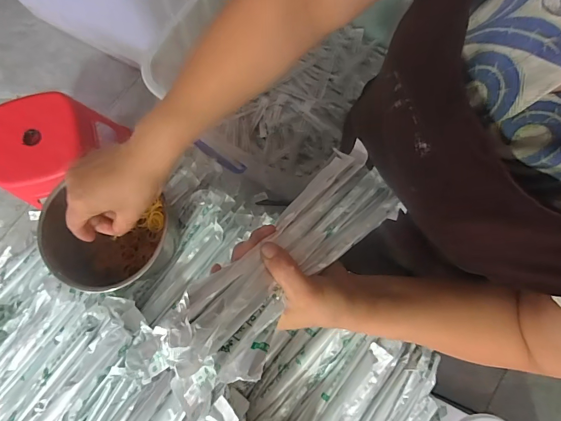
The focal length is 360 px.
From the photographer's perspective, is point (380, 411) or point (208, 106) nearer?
point (208, 106)

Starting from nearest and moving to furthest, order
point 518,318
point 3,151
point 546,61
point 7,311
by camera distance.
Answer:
point 546,61 < point 518,318 < point 7,311 < point 3,151

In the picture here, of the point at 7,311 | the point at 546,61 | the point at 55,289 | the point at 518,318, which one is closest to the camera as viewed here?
the point at 546,61

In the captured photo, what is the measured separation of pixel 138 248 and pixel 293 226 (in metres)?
0.214

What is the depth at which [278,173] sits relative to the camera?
115.6cm

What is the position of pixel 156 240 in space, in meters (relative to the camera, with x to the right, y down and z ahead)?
(-0.142, 0.034, 0.417)

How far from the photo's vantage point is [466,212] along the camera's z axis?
0.780ft

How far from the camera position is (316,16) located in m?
0.287

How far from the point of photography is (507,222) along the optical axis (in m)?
0.215

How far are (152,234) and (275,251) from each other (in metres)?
0.204

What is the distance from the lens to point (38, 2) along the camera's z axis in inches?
45.50

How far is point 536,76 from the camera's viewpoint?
0.195m

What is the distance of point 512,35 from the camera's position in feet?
0.637

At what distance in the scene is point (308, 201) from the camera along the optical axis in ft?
1.086

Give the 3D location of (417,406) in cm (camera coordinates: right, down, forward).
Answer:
(15.7, 22.4, 41.3)

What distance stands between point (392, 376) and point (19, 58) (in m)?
1.573

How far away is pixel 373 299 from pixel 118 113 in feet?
4.026

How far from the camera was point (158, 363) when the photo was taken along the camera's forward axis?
258 millimetres

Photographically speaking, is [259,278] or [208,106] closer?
[259,278]

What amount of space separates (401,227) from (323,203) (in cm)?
13.1

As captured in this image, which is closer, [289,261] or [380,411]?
[289,261]

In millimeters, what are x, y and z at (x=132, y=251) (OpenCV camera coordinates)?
(-172, 47, 419)

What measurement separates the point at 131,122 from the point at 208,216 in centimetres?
99.8
